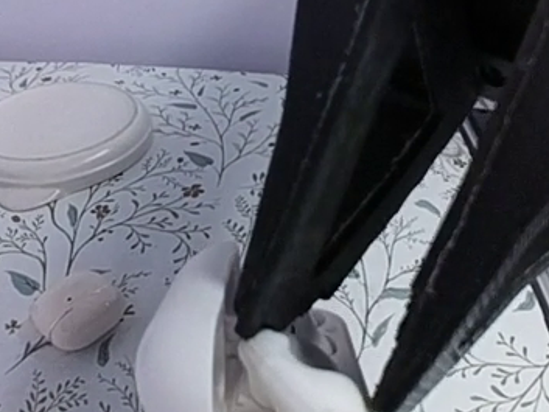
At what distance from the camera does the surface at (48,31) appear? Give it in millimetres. About 667 millimetres from the camera.
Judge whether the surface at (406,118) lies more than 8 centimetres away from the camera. yes
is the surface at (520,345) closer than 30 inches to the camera yes
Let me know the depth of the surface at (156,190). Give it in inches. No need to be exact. Approximately 17 inches.
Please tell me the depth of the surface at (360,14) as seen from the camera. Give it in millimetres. About 75 millimetres.
